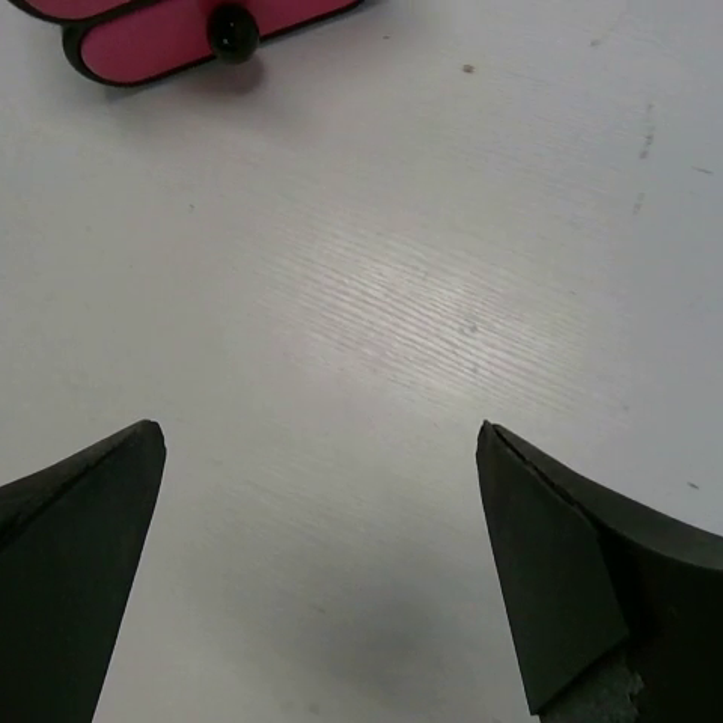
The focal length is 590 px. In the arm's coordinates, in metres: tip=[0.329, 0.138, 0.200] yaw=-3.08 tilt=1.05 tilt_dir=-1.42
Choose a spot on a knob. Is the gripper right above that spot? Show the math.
Knob: at (231, 26)
Spot straight below the gripper: (383, 450)
Gap right in the picture ≈ -0.078 m
Gap up in the picture ≈ 0.232 m
Picture right, in the arm's axes = (cos(yaw), sin(yaw)) = (cos(-3.08), sin(-3.08)) = (-0.998, -0.062)
Picture up, in the arm's axes = (-sin(yaw), cos(yaw)) = (0.062, -0.998)
Move = gap right · picture right + gap up · picture up = -0.078 · (-0.998, -0.062) + 0.232 · (0.062, -0.998) = (0.092, -0.227) m
New position = tip + move = (0.329, 0.138) + (0.092, -0.227) = (0.421, -0.089) m
Distance to move = √(0.092² + (-0.227)²) = 0.245 m
Lined up (within 0.02 m)? 0.245 ≥ 0.02, so no
